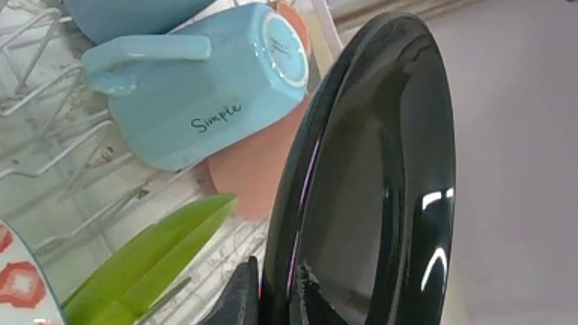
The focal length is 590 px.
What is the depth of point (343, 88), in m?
0.141
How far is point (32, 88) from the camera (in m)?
0.352
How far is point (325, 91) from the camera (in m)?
0.135
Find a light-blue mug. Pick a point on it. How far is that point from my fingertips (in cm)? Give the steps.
Where the fingertips would meet: pixel (274, 276), depth ≈ 14.9 cm
Light-blue mug: pixel (188, 91), depth ≈ 33.8 cm
Forward = object depth - fingertip depth = 33.8 - 14.9 = 18.9 cm
Right of the fingertips ≈ -5.1 cm
Down from the fingertips ≈ -8.0 cm
Total distance = √(forward² + right² + down²) = √(18.9² + (-5.1)² + (-8.0)²) = 21.1 cm
